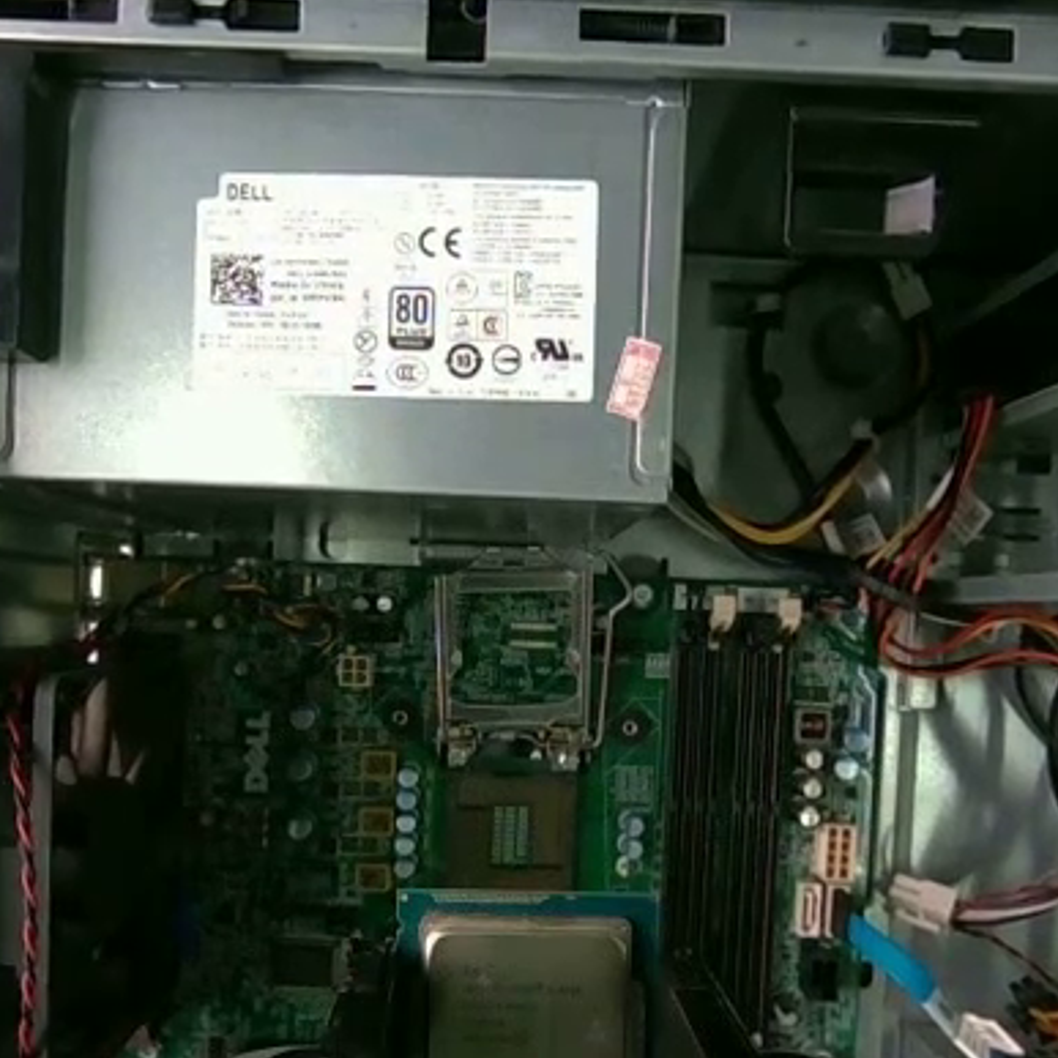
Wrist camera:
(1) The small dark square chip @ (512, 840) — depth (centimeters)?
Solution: Somewhere near 35.4 centimeters.
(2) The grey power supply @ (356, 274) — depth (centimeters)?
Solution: Somewhere near 20.9 centimeters.
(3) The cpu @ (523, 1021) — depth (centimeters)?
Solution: Somewhere near 15.6 centimeters.
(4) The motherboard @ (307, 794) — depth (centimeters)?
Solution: Somewhere near 35.5 centimeters.
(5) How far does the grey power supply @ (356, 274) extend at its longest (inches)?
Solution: I'd guess 4.6 inches.
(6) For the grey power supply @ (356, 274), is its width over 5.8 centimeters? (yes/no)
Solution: yes
